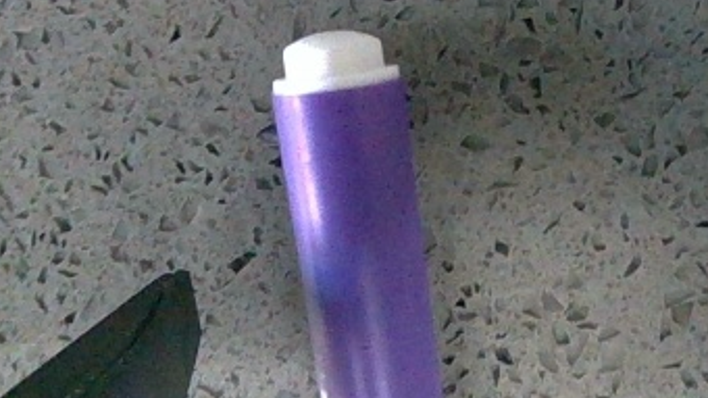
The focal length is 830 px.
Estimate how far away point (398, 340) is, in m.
0.101
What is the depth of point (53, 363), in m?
0.080
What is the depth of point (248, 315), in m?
0.110
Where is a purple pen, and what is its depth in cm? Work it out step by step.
Pixel: (338, 98)
Endpoints: (311, 336), (431, 320)
Size in pixels = √((431 − 311)² + (336 − 320)²) = 121 px
True size ≈ 1.5 cm
Depth = focal length × true size ÷ size in pixels = 830 × 1.5 ÷ 121 = 10.3 cm
